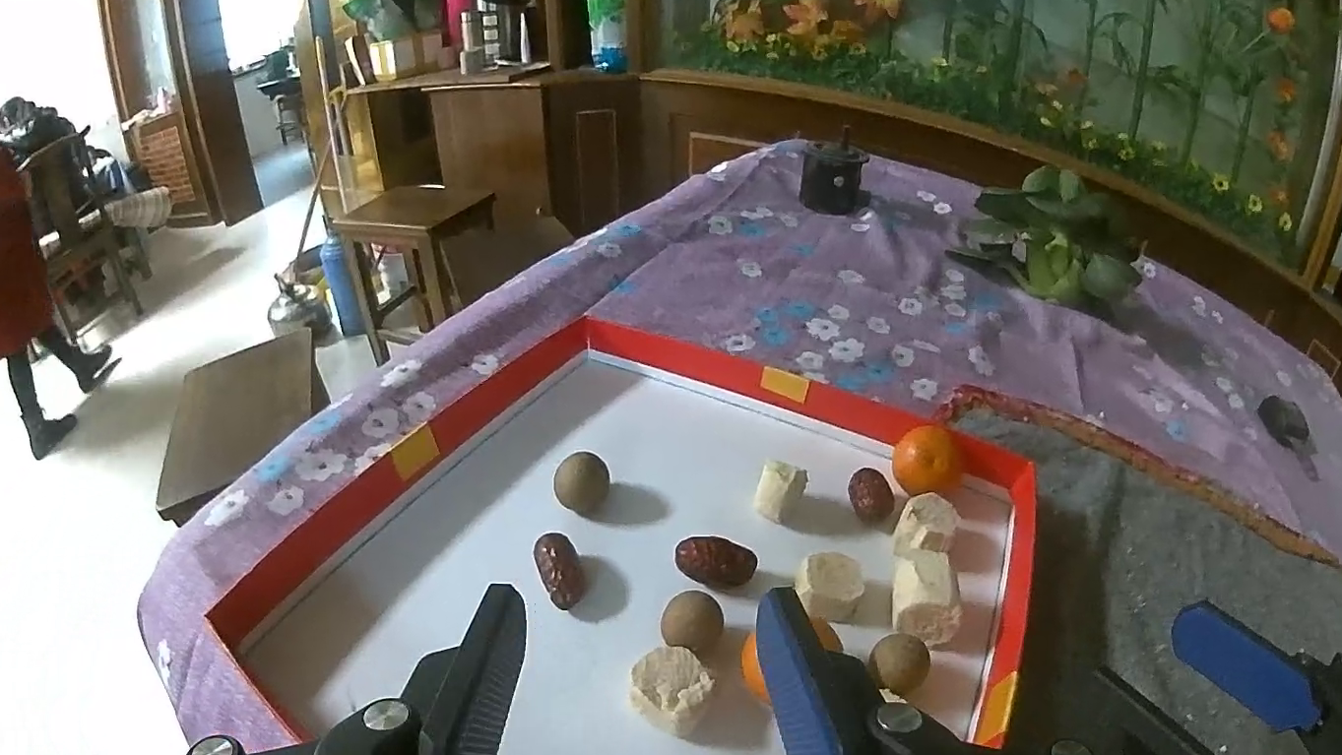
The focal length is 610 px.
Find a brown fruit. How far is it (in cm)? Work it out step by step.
Location: (720, 564)
Edges: (676, 548), (753, 574)
Size in the image = √((753 - 676)² + (574 - 548)²) = 81 px
Actual size ≈ 3.1 cm
Depth = focal length × actual size / size in the image = 610 × 3.1 / 81 = 23.3 cm
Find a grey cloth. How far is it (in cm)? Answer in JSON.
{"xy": [1124, 546], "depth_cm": 24.3}
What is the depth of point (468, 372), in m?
0.35
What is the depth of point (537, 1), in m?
1.35
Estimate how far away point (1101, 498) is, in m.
0.26
